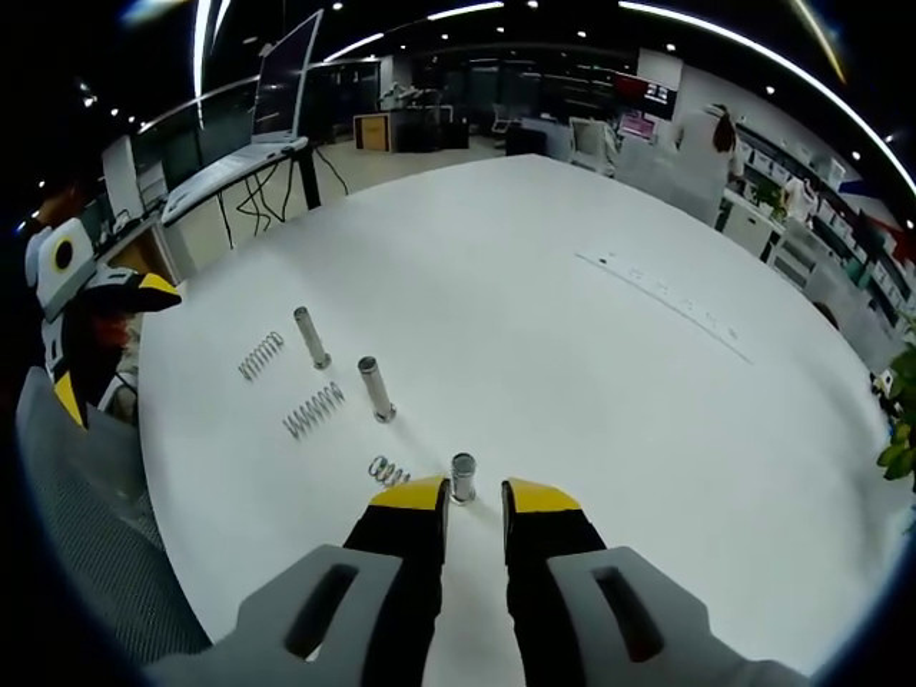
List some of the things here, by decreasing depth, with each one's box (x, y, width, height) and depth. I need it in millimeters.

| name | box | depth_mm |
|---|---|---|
| white chair | [491, 103, 30, 32] | 3793 |
| white chair | [570, 117, 48, 60] | 1856 |
| white chair | [615, 135, 43, 58] | 875 |
| metal spring | [238, 332, 47, 49] | 256 |
| metal pin | [293, 306, 38, 63] | 236 |
| metal spring | [283, 382, 62, 57] | 216 |
| metal pin | [358, 356, 38, 66] | 205 |
| metal spring | [368, 455, 43, 33] | 186 |
| metal pin | [451, 454, 26, 51] | 136 |

